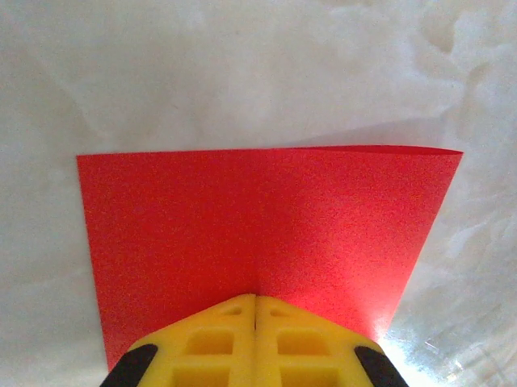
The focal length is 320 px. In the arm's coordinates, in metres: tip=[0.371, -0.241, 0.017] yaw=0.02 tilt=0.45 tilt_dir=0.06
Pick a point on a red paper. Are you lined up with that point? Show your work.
Red paper: pixel (320, 229)
Where the gripper would land: (254, 309)
Gap right in the picture ~ 0.019 m
Gap up in the picture ~ 0.026 m
Picture right, in the arm's axes = (cos(yaw), sin(yaw)) = (cos(0.02), sin(0.02)) = (1.000, 0.020)
Picture up, in the arm's axes = (-sin(yaw), cos(yaw)) = (-0.020, 1.000)
Move = gap right * picture right + gap up * picture up = 0.019 * (1.000, 0.020) + 0.026 * (-0.020, 1.000) = (0.018, 0.026) m
Target = tip + move = (0.371, -0.241) + (0.018, 0.026) = (0.389, -0.215) m
Distance to move = sqrt(0.018**2 + 0.026**2) = 0.032 m
Lined up (within 0.02 m)? 0.032 >= 0.02, so no
